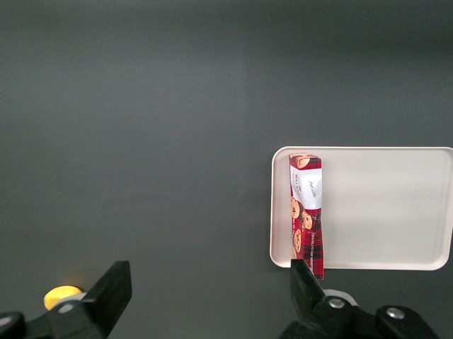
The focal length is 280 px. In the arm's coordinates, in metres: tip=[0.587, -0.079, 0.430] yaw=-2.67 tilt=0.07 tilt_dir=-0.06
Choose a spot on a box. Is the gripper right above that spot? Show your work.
Box: at (308, 212)
Where the gripper would land: (233, 172)
Error right in the image ≈ 0.136 m
Error up in the image ≈ -0.065 m
Image right, in the arm's axes = (cos(yaw), sin(yaw)) = (cos(-2.67), sin(-2.67)) = (-0.891, -0.454)
Image up, in the arm's axes = (-sin(yaw), cos(yaw)) = (0.454, -0.891)
Move = error right × image right + error up × image up = 0.136 × (-0.891, -0.454) + (-0.065) × (0.454, -0.891) = (-0.151, -0.004) m
New position = tip + move = (0.587, -0.079) + (-0.151, -0.004) = (0.436, -0.083) m
Length of the move = √((-0.151)² + (-0.004)²) = 0.151 m
Lined up (within 0.02 m)? 0.151 ≥ 0.02, so no
